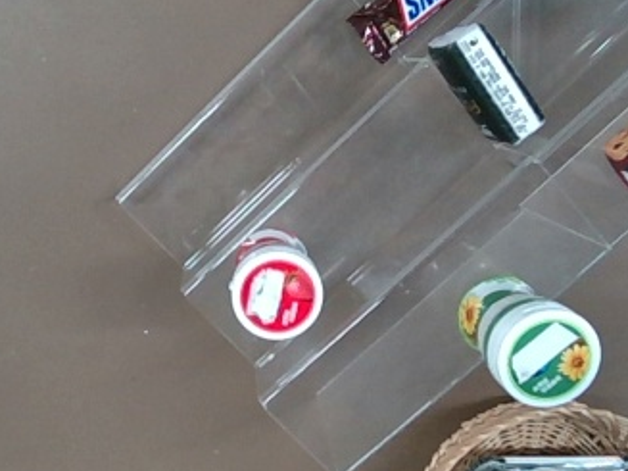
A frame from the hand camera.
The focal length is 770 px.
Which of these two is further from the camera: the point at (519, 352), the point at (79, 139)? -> The point at (79, 139).
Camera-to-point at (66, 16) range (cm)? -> Maybe 55.5 centimetres.
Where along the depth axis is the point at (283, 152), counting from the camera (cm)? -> It's roughly 59.1 centimetres from the lens.
